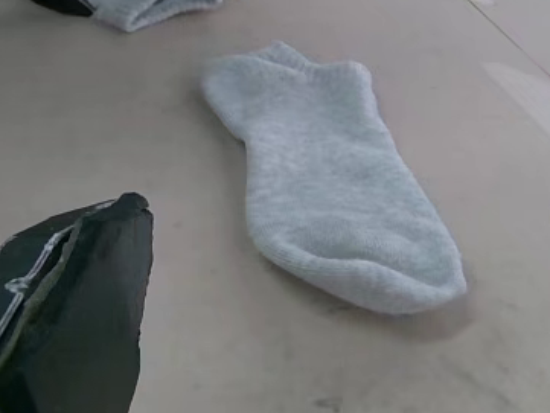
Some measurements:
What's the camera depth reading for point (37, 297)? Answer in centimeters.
About 6.9 cm

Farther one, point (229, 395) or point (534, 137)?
Point (534, 137)

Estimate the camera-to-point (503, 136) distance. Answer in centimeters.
About 29.5 cm

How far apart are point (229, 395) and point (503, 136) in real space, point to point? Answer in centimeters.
About 19.2 cm

